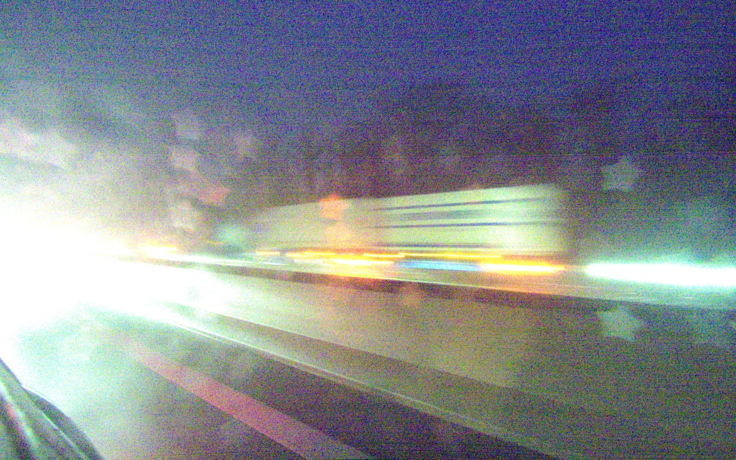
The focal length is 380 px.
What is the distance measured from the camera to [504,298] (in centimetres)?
1540

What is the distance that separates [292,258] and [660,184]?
33811 millimetres

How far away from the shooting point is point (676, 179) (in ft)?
112

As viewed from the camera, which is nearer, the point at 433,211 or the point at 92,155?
the point at 92,155

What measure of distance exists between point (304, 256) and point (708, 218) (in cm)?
3660

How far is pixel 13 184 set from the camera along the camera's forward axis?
12.9ft

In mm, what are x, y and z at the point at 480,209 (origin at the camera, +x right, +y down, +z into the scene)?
(5027, -802, 16239)

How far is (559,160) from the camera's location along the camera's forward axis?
173 ft

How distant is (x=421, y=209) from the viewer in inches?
716

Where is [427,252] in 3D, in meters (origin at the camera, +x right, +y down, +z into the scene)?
(3.06, 1.08, 17.96)

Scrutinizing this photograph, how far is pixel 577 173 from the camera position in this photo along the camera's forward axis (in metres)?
14.0

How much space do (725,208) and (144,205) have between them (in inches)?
1821

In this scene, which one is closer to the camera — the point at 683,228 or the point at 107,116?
the point at 107,116

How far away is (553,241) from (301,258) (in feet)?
49.0

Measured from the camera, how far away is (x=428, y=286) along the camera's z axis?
1744 cm

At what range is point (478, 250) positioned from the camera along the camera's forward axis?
53.4 feet

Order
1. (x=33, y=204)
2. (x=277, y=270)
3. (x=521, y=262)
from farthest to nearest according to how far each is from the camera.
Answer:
(x=521, y=262)
(x=277, y=270)
(x=33, y=204)

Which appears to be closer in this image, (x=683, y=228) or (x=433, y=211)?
(x=433, y=211)

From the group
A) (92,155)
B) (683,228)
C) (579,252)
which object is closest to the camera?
(92,155)

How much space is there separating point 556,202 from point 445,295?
5.84 meters

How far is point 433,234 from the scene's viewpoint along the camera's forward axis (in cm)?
1771

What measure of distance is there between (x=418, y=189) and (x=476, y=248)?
3887 millimetres

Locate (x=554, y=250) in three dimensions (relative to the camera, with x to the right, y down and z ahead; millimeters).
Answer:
(7326, 804, 14543)
